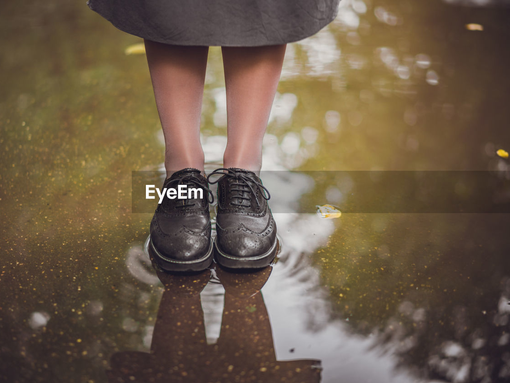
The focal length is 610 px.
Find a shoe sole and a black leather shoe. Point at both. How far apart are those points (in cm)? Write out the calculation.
Shoe sole: pixel (180, 264), depth ≈ 96.1 cm
Black leather shoe: pixel (182, 226), depth ≈ 98.3 cm
Offset in the image plane ≈ 5.8 cm
Depth offset = 98.3 − 96.1 = 2.2 cm
Straight-line distance = √(offset in the image plane² + depth offset²) = √(5.8² + 2.2²) = 6.2 cm
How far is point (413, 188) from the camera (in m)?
1.212
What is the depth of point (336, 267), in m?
1.017
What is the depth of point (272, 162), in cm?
127.8
